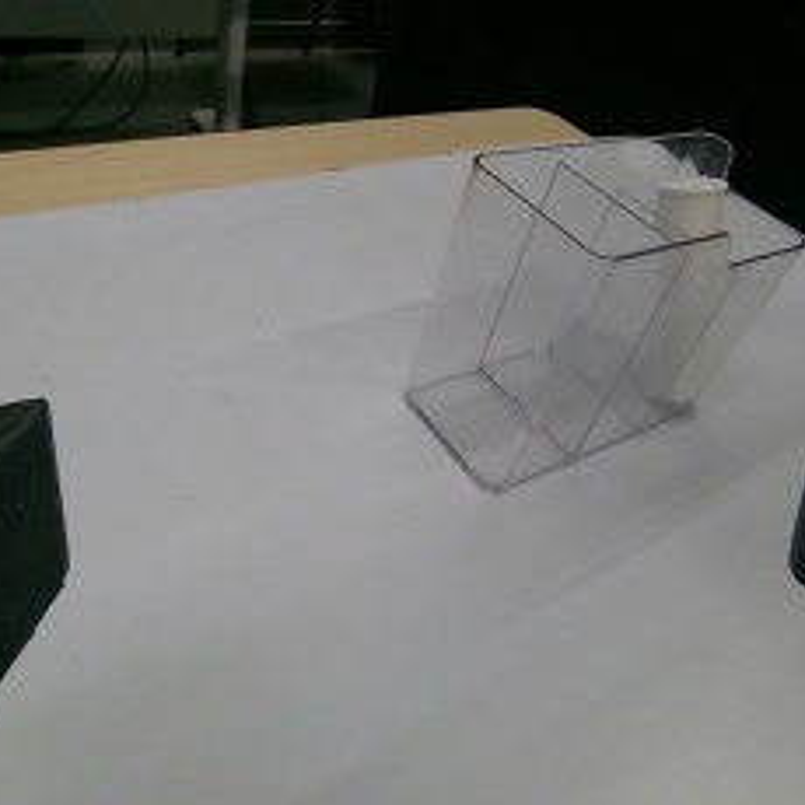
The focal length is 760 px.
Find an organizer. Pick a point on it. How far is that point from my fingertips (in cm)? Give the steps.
Where the fingertips would meet: at (443, 470), depth ≈ 11.4 cm
Organizer: at (617, 264), depth ≈ 21.2 cm
Ahead = object depth − fingertip depth = 21.2 − 11.4 = 9.8 cm
Right of the fingertips ≈ 5.7 cm
Down from the fingertips ≈ -5.1 cm
Straight-line distance = √(ahead² + right² + down²) = √(9.8² + 5.7² + (-5.1)²) = 12.4 cm
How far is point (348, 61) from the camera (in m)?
2.314
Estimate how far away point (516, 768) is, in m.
0.205
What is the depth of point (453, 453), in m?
0.286
